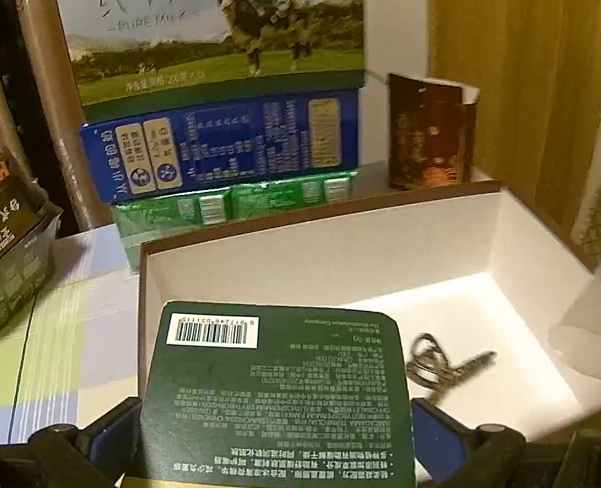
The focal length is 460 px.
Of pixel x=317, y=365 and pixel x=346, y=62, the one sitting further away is pixel x=346, y=62.
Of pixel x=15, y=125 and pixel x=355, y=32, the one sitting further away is pixel x=15, y=125.
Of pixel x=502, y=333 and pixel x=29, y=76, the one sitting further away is pixel x=29, y=76.
